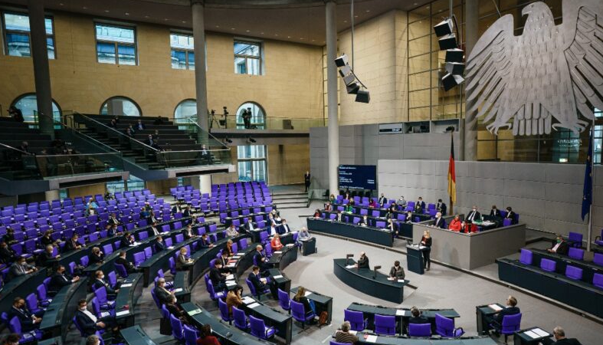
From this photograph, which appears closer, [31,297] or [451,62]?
[31,297]

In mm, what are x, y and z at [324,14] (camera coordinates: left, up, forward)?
(-1516, 10198, 25640)

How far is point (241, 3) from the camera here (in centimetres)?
2403

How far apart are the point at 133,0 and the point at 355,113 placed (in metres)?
15.5

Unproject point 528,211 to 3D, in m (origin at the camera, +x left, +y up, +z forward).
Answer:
(-9.53, -1.66, 16.08)

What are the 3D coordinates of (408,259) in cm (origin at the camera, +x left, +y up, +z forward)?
(-351, -286, 1272)

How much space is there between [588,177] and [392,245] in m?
6.86

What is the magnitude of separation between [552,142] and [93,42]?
26831 millimetres

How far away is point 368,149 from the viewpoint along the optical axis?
2425 centimetres

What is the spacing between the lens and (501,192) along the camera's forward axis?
17029mm

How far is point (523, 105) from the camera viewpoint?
15774 millimetres

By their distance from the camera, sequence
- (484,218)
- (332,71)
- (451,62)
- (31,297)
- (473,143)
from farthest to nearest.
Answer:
1. (332,71)
2. (473,143)
3. (484,218)
4. (451,62)
5. (31,297)

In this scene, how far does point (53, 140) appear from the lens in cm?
1939

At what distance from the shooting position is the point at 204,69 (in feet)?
80.2

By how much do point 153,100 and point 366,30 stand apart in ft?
50.5

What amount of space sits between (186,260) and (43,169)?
784 cm

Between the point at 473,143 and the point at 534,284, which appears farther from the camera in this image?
the point at 473,143

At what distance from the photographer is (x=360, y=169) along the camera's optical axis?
927 inches

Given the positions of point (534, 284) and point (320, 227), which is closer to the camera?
point (534, 284)

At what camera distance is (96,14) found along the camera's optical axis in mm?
25595

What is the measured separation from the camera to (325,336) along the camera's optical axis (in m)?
8.47

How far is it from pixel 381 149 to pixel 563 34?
1111 cm

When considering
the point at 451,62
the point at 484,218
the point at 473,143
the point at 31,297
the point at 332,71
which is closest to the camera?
the point at 31,297
